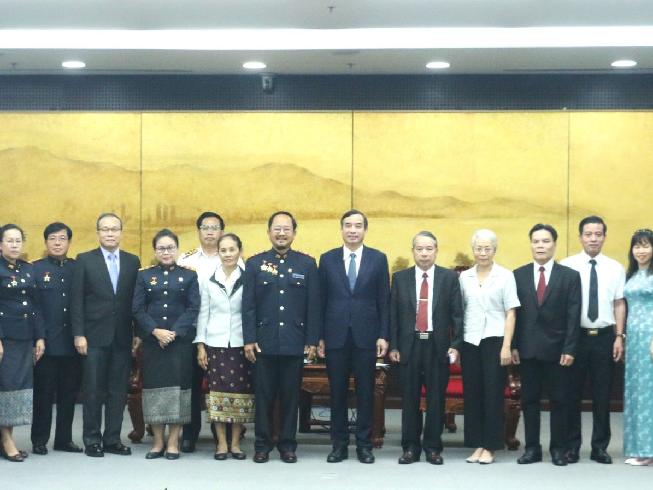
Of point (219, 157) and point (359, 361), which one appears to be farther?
point (219, 157)

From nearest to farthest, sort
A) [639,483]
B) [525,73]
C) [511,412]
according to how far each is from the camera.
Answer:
[639,483] < [511,412] < [525,73]

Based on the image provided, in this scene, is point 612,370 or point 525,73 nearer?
point 612,370

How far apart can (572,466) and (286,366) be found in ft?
6.10

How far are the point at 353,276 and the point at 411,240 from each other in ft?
8.97

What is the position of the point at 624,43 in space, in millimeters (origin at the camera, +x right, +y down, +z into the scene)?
(2240, -1514, 7358)

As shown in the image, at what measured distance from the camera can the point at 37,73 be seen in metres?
8.64

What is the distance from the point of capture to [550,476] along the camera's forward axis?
571 centimetres

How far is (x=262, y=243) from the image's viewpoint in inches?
341

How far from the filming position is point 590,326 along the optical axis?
20.0 feet

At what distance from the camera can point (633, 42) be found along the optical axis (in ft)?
24.1

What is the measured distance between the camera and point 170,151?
866 centimetres

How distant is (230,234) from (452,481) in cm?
196

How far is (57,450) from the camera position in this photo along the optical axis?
636 centimetres

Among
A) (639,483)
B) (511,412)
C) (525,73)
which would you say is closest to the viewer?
(639,483)

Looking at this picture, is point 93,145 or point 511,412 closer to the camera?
point 511,412

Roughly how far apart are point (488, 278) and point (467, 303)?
0.20 metres

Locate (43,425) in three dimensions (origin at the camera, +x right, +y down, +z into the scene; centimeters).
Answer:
(-178, 114, 622)

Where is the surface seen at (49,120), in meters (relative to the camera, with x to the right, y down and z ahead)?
(-2.43, -1.10, 8.68)

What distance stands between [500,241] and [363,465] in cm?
320

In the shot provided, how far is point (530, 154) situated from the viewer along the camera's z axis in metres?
8.54

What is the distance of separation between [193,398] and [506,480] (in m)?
2.09

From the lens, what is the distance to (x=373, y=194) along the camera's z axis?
860 centimetres
